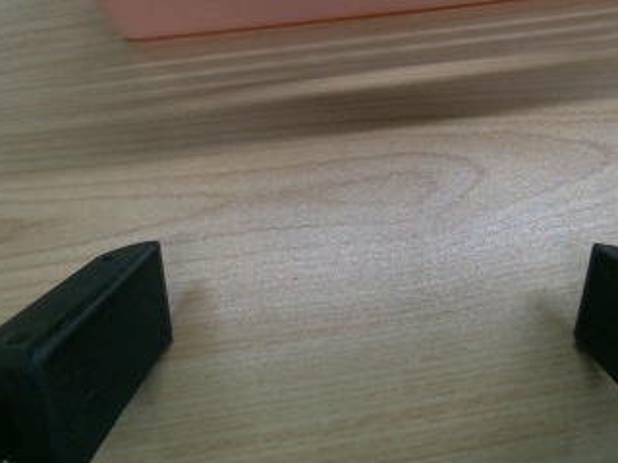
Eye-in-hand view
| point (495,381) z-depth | 9 centimetres |
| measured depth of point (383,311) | 10 centimetres |
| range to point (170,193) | 12 centimetres |
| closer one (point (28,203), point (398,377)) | point (398,377) |
